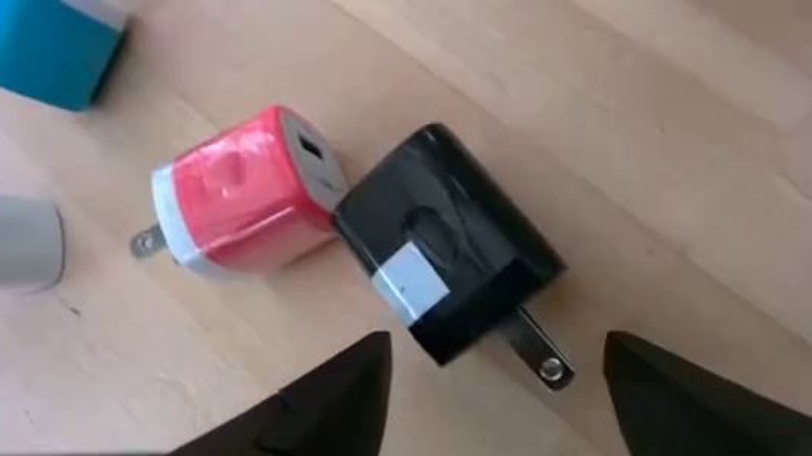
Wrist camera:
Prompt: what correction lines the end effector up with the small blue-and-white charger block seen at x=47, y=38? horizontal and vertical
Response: left: 0.119 metres; up: 0.067 metres

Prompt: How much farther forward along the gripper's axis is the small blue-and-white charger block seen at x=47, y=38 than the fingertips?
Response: 0.045 metres

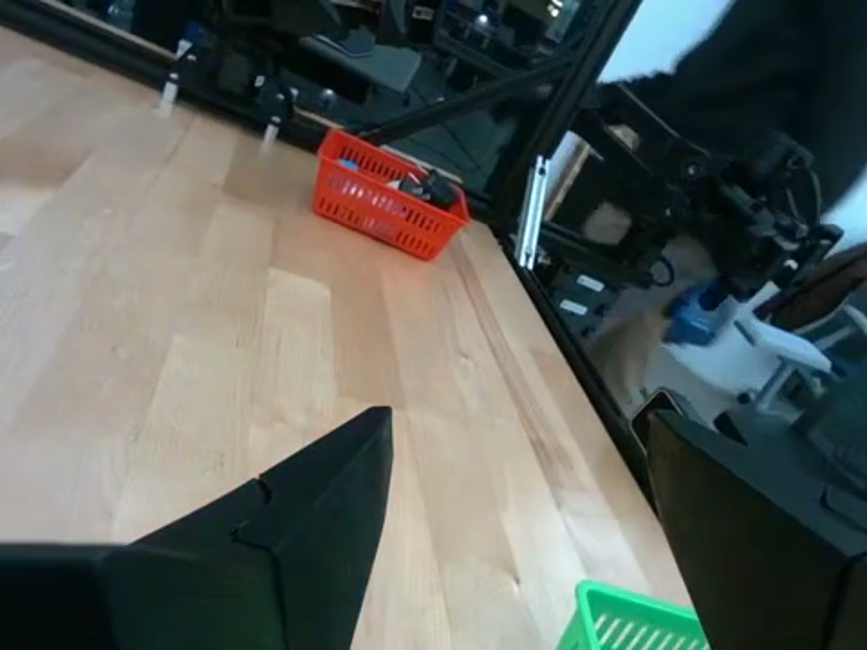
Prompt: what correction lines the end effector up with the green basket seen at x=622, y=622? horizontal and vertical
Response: right: 0.056 metres; down: 0.143 metres

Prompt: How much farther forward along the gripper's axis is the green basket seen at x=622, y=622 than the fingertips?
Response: 0.091 metres

